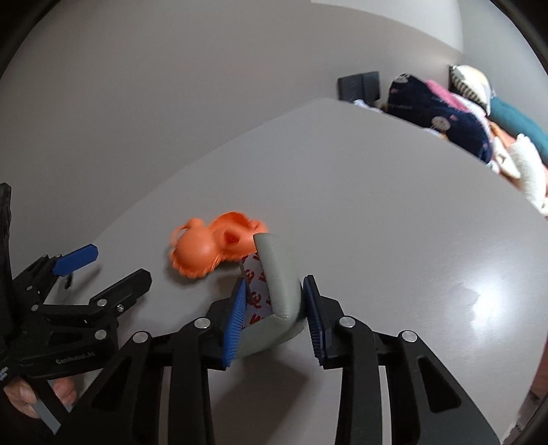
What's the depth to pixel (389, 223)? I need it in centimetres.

About 16.0 cm.

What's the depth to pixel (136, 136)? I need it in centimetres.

About 21.0 cm.

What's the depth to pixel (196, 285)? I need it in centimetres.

About 16.0 cm.

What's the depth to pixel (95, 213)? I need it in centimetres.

About 22.0 cm.

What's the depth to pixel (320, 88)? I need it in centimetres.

About 34.1 cm.

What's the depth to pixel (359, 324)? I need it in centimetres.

About 7.4 cm.

